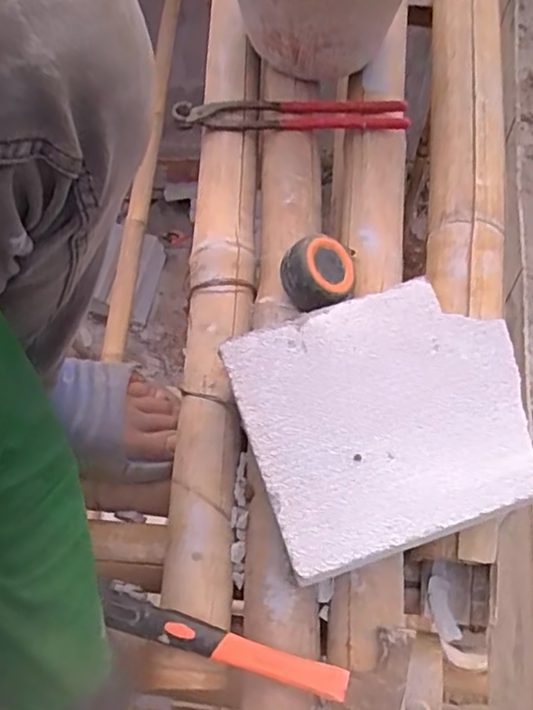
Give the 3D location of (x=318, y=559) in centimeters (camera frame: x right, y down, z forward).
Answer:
(3.7, 14.7, 44.5)

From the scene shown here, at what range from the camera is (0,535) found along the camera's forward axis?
0.339 meters

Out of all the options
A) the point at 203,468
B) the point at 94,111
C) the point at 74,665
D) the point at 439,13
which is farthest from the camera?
the point at 439,13

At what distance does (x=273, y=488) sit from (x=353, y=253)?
10.55 inches

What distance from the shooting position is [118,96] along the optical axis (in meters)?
0.289

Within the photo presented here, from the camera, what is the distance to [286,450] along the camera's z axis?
48.2 cm

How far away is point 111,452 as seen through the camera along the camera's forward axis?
61.3 centimetres

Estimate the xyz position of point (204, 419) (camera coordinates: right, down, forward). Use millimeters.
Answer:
(-55, 60, 581)

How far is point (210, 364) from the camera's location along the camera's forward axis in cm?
60.3

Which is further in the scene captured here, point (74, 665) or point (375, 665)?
point (375, 665)

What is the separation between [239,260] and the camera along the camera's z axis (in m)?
0.650

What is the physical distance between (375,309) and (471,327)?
78 millimetres

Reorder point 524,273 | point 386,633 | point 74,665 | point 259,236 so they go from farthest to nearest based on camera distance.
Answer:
1. point 524,273
2. point 259,236
3. point 386,633
4. point 74,665

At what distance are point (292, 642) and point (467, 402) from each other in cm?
23.6

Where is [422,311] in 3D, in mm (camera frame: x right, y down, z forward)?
(128, -34, 522)

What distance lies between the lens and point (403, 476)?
0.469m

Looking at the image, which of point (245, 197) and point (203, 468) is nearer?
point (203, 468)

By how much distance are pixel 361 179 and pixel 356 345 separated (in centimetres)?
23.6

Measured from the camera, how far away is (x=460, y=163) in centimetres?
67.9

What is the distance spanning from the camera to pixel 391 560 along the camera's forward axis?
51.5 cm

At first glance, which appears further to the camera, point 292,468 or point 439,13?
point 439,13

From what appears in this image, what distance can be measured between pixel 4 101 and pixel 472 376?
37.2 centimetres

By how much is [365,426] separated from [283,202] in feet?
0.928
